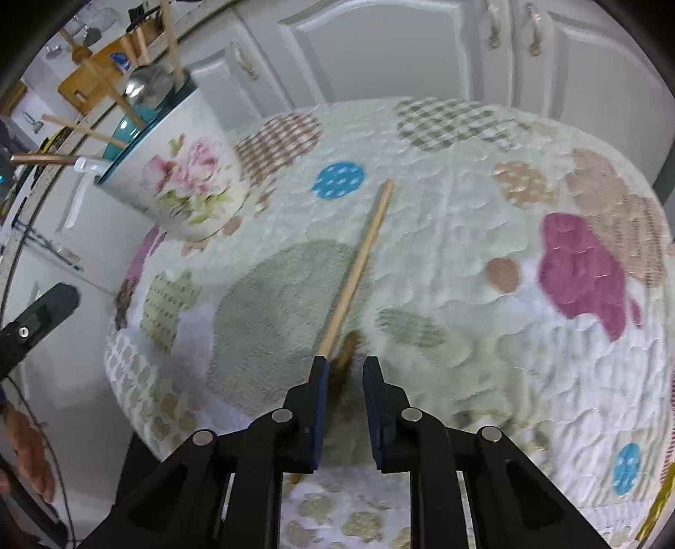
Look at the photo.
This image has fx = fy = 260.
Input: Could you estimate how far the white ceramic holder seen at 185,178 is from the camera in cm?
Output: 15.0cm
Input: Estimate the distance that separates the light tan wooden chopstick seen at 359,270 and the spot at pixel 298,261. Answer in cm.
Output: 4.3cm
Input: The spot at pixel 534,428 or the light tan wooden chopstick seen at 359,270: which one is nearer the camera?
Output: The spot at pixel 534,428
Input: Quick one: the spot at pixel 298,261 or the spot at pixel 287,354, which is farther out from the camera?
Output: The spot at pixel 298,261
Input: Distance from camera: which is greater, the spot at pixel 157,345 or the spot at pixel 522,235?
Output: The spot at pixel 157,345
